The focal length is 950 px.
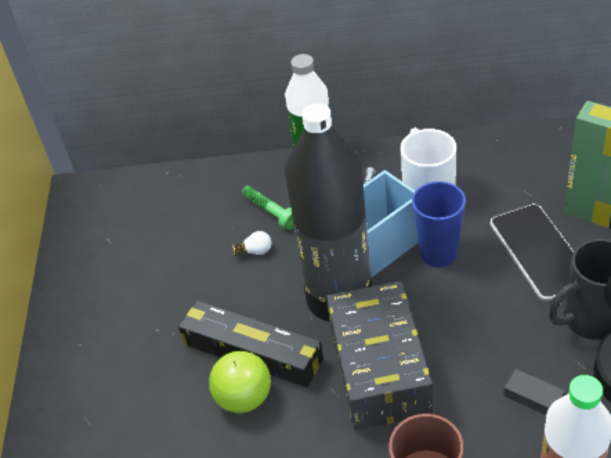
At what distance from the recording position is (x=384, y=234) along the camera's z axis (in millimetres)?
1237

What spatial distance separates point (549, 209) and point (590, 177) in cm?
9.5

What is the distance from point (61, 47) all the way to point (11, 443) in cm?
63.6

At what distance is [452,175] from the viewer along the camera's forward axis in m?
1.301

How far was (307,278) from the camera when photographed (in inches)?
46.76

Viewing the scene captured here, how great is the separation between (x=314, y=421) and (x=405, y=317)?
0.537ft

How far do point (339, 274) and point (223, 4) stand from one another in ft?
1.709

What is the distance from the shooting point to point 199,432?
3.722ft

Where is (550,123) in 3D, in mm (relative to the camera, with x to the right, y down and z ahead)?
(374, -161, 1443)

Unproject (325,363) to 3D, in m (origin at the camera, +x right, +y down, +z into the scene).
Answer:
(0.025, 0.167, 1.183)

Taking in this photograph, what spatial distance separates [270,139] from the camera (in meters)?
1.652

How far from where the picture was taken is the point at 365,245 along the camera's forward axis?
1159 mm

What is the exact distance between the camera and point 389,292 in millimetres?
1166

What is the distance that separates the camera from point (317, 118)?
3.359 feet
